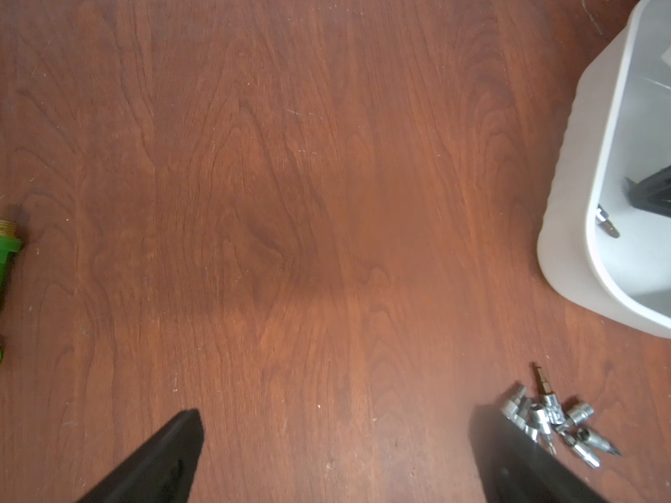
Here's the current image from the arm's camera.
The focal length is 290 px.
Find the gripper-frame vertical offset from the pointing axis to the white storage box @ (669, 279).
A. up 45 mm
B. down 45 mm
B. down 45 mm

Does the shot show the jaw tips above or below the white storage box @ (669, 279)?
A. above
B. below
B. below

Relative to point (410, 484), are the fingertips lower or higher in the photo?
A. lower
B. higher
B. higher

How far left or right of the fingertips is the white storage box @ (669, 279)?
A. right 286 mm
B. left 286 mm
A. right 286 mm

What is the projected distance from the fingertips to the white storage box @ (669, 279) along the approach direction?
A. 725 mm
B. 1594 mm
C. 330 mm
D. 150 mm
D. 150 mm

